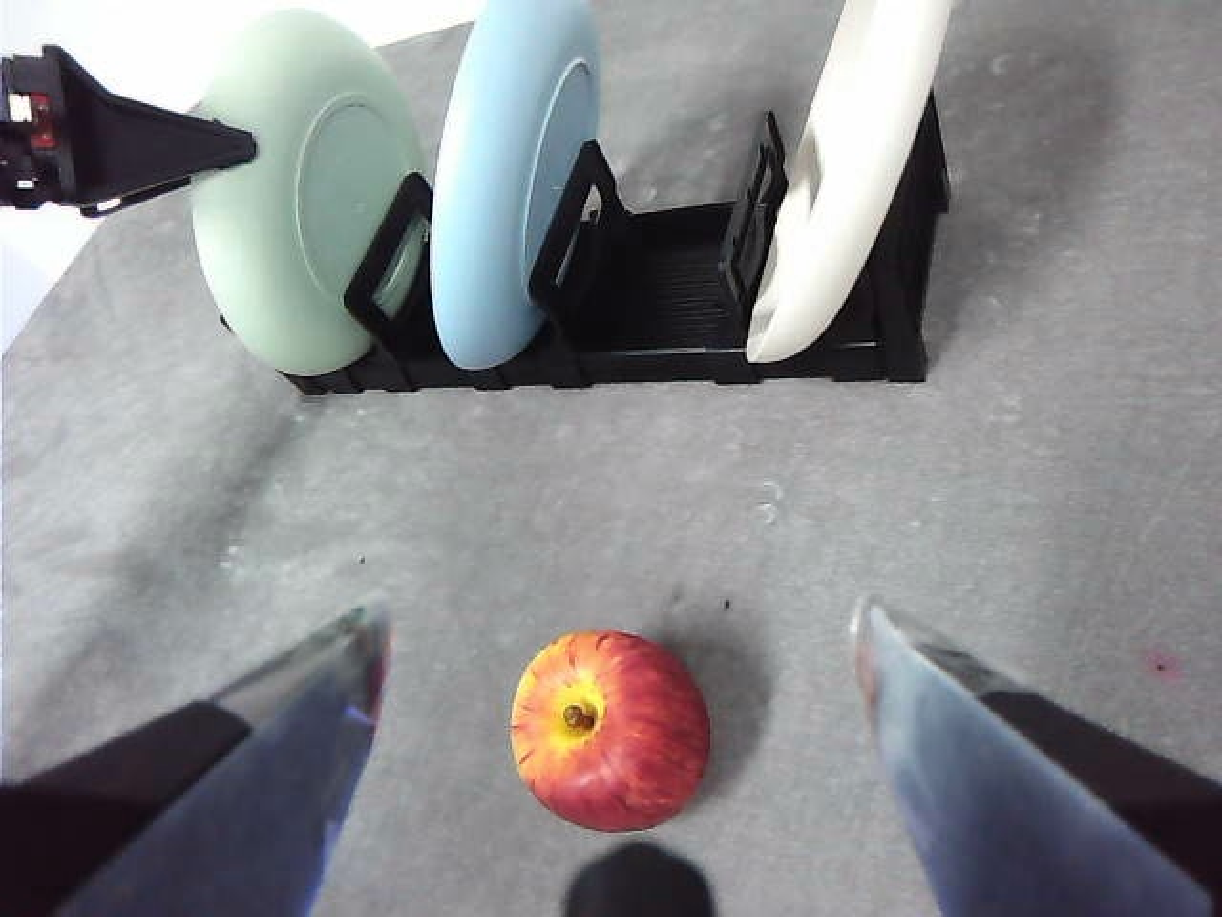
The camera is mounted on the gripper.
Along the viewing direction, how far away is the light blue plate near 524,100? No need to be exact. 345 mm
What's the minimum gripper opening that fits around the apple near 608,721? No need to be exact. 72 mm
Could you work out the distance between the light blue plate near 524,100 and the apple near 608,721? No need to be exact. 241 mm
